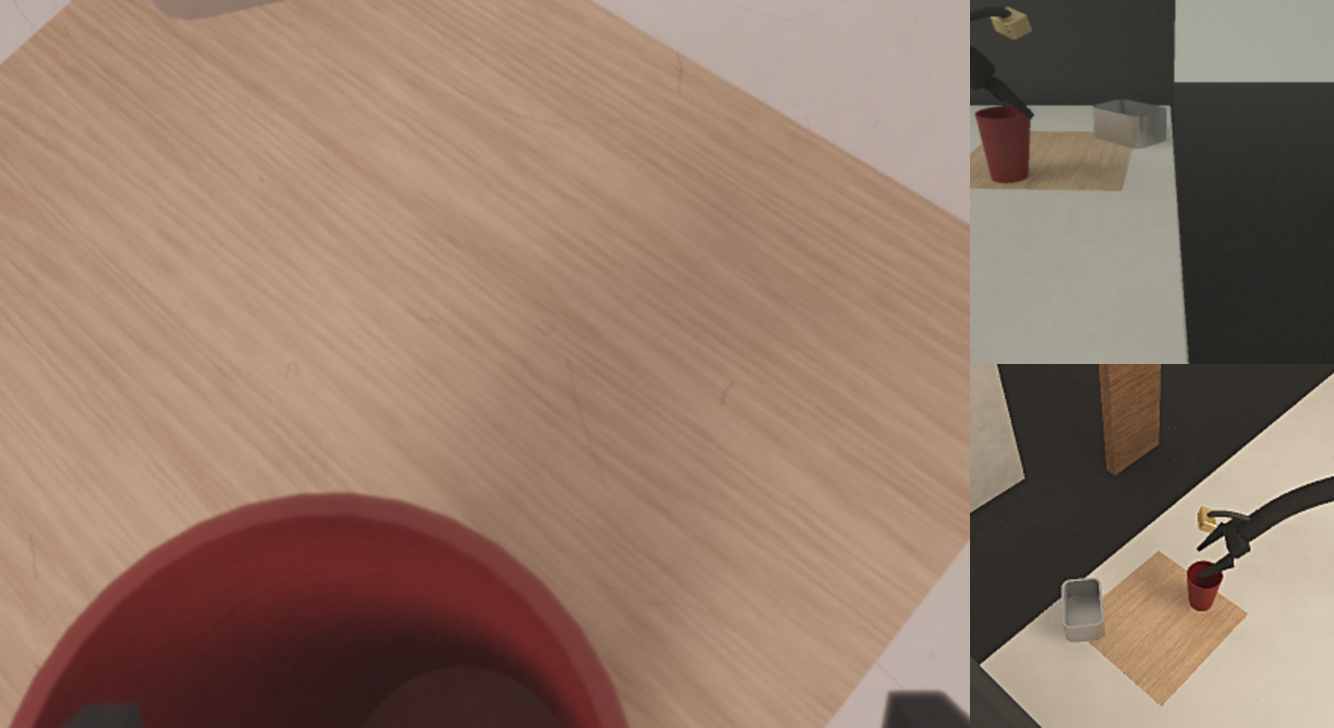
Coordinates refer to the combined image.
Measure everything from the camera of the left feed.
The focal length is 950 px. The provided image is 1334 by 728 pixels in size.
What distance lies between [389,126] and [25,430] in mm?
131

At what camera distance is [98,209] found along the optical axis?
28.0 centimetres

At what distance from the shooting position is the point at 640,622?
212 mm

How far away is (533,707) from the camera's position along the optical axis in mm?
205

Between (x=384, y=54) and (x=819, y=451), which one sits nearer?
(x=819, y=451)

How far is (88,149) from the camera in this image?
28.9 cm

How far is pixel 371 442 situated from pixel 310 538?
10.7 cm

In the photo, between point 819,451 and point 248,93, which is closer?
point 819,451

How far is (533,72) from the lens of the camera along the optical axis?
273 millimetres

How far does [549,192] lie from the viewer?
0.26 meters

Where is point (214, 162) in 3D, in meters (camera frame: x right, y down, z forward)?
(-0.079, -0.059, 0.280)

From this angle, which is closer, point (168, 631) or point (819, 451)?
point (168, 631)

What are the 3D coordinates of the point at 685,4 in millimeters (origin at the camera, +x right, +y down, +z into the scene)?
(58, -103, 274)

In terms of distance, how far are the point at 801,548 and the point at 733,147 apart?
4.23 inches

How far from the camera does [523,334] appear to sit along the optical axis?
0.797 feet

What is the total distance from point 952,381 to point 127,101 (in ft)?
0.81

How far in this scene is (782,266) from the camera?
0.24 meters
